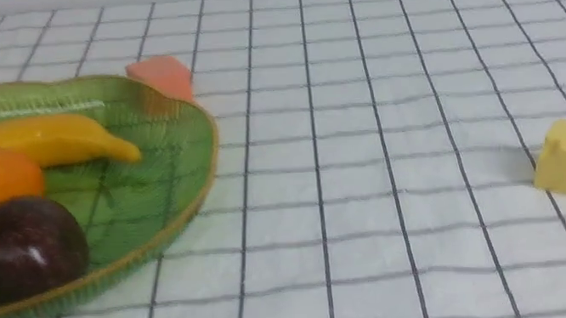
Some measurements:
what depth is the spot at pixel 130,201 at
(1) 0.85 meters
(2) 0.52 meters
(2) 0.52 meters

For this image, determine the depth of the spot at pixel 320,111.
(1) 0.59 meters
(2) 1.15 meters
(1) 0.59 meters

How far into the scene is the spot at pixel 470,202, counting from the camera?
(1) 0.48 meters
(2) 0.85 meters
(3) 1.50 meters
(1) 0.48 meters

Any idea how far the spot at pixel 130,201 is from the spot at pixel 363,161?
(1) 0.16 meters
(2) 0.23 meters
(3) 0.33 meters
(1) 0.16 meters

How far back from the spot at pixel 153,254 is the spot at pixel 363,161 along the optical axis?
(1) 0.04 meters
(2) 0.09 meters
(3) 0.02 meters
(2) 0.09 meters

